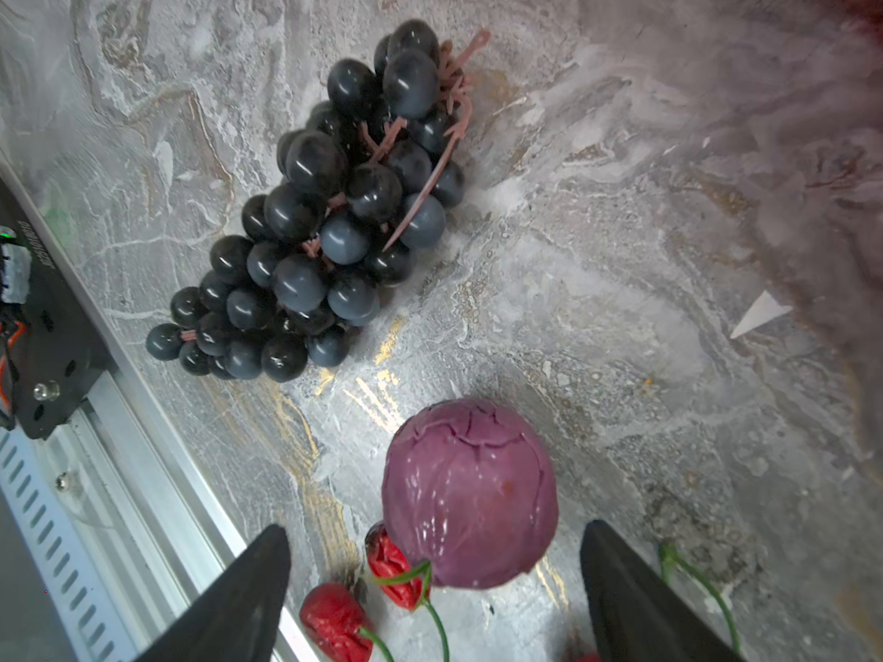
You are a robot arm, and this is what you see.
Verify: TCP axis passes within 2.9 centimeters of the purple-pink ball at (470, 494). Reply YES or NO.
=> YES
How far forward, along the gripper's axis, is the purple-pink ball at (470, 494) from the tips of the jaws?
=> 12 millimeters
